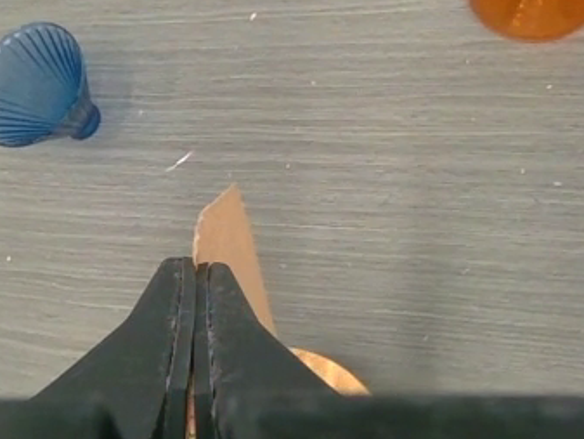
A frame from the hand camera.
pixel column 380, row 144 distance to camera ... 51.4 cm
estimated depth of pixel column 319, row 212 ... 51.4 cm
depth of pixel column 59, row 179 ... 57.8 cm
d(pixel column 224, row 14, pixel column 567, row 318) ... 32.3 cm
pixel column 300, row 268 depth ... 50.9 cm
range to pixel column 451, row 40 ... 51.8 cm
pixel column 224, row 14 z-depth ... 57.2 cm
